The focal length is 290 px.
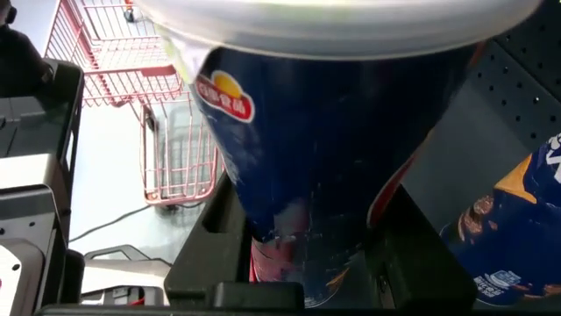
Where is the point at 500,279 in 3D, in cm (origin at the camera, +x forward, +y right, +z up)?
(17.7, 13.8, -7.6)

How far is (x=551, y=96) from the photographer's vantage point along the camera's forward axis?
11.44 inches

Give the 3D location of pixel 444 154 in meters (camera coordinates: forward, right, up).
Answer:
(0.291, 0.170, 0.002)

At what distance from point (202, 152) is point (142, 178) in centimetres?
27.6

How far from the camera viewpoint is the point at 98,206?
1184mm

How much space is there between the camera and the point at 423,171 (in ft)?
0.917

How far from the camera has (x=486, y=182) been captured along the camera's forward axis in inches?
10.74

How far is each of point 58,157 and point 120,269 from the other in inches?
23.18

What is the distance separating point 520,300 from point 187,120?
1.437m

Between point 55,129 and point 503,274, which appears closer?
point 503,274

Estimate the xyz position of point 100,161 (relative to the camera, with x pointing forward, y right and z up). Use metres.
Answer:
(1.316, -0.817, -0.020)

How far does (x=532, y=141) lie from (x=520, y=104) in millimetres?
45

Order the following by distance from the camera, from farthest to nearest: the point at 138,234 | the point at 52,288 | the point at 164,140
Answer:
the point at 164,140, the point at 138,234, the point at 52,288

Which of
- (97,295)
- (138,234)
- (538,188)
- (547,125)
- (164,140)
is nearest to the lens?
(538,188)

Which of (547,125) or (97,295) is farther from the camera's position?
(97,295)

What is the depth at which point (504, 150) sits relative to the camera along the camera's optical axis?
0.297 m

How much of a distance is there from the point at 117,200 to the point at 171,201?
0.259m

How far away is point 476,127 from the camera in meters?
0.315

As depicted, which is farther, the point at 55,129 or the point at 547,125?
the point at 55,129

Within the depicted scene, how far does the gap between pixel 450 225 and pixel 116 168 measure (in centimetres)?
136.7

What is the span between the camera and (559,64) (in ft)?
0.941

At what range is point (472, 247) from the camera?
0.188 metres

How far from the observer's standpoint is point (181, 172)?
50.03 inches
